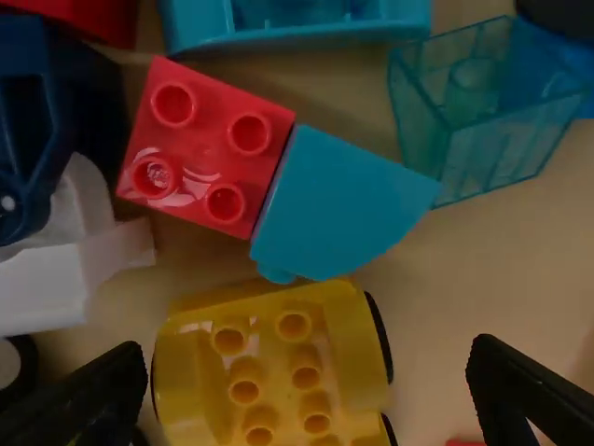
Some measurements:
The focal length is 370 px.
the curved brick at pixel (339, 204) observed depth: 8.0 centimetres
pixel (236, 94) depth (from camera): 8.1 centimetres
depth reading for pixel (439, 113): 8.4 centimetres
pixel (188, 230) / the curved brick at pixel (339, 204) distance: 5.2 centimetres
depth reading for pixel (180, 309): 10.0 centimetres
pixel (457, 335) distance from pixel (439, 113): 8.2 centimetres
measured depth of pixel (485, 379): 8.5 centimetres
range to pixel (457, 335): 12.8 centimetres
